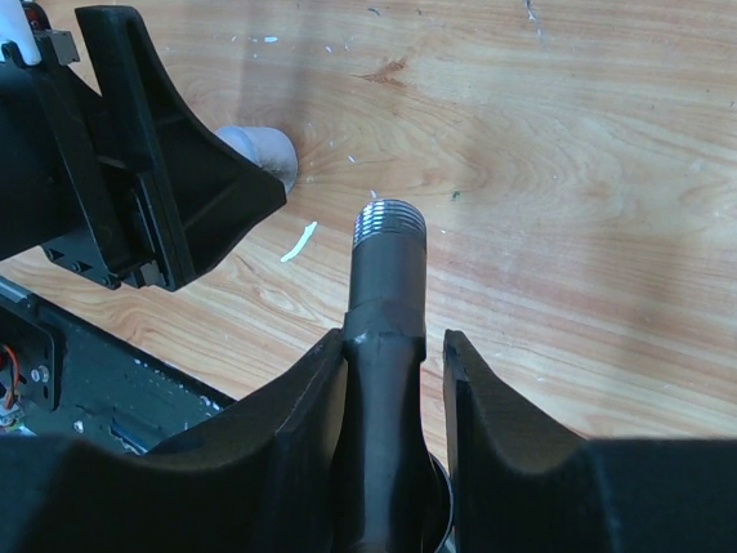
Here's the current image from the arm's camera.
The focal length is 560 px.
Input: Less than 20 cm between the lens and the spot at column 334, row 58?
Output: No.
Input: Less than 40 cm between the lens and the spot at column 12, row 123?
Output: Yes.
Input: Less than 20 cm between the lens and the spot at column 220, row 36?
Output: No.
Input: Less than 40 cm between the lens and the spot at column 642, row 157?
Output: Yes.
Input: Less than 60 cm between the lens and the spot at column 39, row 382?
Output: Yes.
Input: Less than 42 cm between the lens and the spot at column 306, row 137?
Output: Yes.
